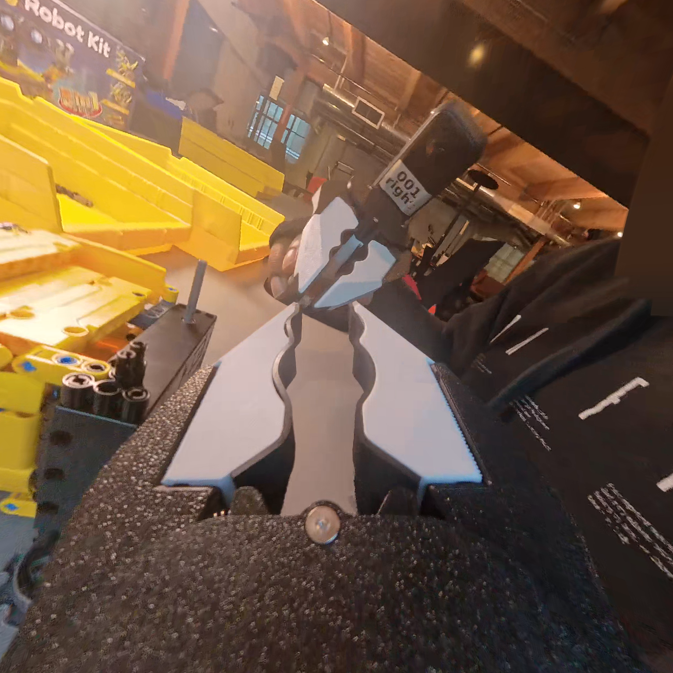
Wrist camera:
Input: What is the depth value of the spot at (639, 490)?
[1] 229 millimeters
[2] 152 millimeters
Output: 2
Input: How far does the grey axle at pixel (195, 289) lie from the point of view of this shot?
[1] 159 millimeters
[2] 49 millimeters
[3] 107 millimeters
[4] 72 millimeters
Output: 1
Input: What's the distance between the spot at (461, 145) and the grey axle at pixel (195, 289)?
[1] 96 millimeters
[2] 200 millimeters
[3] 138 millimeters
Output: 2
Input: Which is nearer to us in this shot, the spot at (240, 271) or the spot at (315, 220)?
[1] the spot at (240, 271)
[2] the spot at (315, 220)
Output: 2
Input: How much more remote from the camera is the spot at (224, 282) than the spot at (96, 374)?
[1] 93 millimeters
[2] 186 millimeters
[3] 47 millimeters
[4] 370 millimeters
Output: 4
